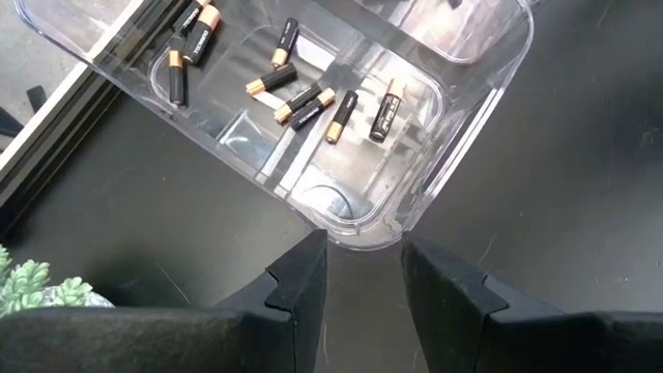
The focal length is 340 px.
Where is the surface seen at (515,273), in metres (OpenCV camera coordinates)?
(0.145, 0.067, 0.267)

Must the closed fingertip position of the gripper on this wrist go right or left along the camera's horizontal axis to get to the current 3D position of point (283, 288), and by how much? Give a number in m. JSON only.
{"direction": "left", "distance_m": 0.020}

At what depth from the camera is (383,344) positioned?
0.26 meters

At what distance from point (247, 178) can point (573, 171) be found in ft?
0.89

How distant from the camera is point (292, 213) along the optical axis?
0.27 m

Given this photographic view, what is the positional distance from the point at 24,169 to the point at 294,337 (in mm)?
324

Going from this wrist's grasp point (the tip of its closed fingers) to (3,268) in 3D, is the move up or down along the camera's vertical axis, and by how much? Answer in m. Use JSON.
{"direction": "down", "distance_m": 0.027}

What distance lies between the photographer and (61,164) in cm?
28.1

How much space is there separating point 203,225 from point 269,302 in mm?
232

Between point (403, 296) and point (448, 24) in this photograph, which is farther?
point (448, 24)

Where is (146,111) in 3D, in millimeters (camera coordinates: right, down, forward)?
(-161, -67, 286)

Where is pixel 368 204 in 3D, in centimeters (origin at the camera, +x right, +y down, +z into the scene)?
(2.8, 1.2, 27.4)

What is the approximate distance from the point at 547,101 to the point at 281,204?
0.24 metres

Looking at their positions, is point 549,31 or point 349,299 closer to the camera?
point 349,299

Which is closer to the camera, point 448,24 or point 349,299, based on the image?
point 349,299

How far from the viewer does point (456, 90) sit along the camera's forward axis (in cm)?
28.5

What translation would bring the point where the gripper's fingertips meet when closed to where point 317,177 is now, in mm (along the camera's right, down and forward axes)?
(-24, -29, 167)

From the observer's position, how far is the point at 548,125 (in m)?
0.28

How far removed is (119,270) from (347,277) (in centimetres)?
18.4

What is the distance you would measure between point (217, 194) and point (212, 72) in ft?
0.35

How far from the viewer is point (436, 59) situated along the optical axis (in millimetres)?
288

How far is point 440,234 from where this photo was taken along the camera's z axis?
0.27 m

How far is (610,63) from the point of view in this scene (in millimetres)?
290

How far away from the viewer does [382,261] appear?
26.9 cm

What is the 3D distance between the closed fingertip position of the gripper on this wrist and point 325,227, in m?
0.16
